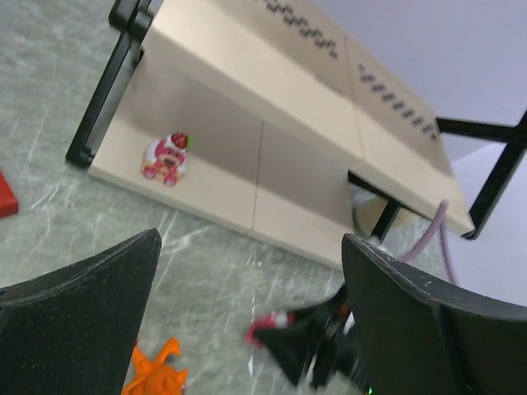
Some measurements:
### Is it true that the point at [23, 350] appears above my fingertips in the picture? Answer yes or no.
no

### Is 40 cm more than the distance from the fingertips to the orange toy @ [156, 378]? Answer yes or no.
yes

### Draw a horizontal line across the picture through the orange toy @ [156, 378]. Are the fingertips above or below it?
above

